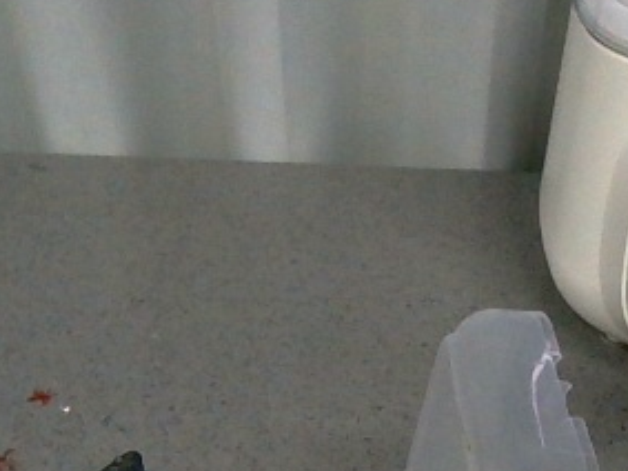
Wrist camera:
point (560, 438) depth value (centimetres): 22
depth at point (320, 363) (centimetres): 48
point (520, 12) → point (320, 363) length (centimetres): 30
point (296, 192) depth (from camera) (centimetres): 68
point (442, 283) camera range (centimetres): 55
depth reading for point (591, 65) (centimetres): 42
